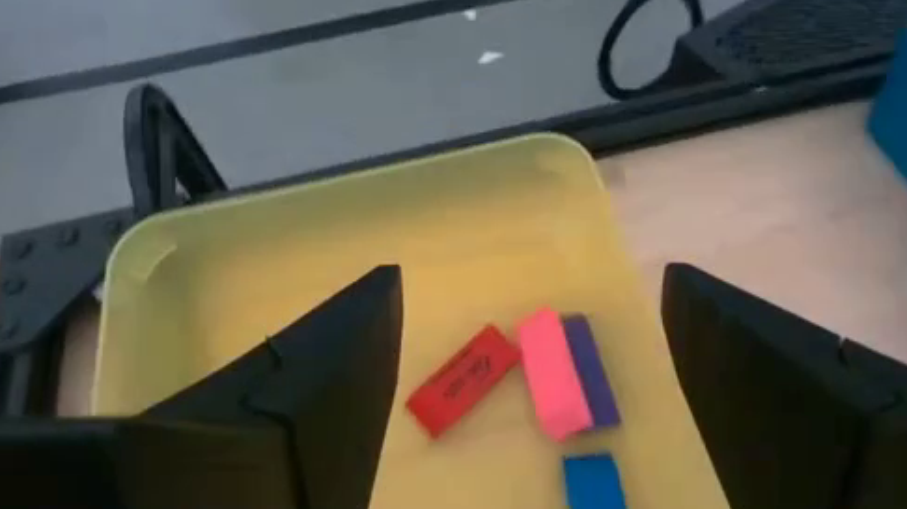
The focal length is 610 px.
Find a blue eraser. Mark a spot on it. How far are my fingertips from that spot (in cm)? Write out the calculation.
Where the fingertips would meet: pixel (536, 295), depth ≈ 11.0 cm
Blue eraser: pixel (590, 485), depth ≈ 22.3 cm
Ahead = object depth - fingertip depth = 22.3 - 11.0 = 11.3 cm
Right of the fingertips ≈ 3.1 cm
Down from the fingertips ≈ 9.1 cm
Straight-line distance = sqrt(ahead^2 + right^2 + down^2) = sqrt(11.3^2 + 3.1^2 + 9.1^2) = 14.8 cm
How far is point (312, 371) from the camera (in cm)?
6.7
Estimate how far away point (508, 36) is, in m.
1.573
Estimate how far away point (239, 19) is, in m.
1.661
